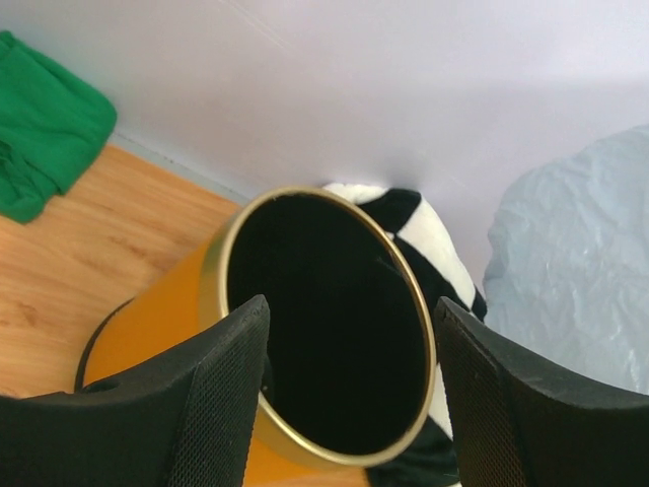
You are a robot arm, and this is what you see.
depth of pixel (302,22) 18.7in.
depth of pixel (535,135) 23.8in.
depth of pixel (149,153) 24.3in.
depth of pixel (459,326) 4.4in.
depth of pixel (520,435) 2.7in.
